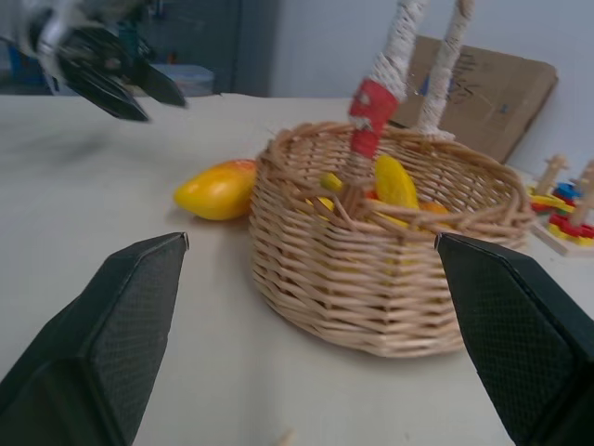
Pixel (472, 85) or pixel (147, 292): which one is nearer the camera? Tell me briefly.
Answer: Pixel (147, 292) is closer.
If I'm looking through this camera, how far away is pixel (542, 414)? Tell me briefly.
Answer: Roughly 60 mm.
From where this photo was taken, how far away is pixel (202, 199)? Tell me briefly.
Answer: About 310 mm from the camera.
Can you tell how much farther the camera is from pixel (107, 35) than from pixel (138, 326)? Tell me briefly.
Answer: By about 248 mm.
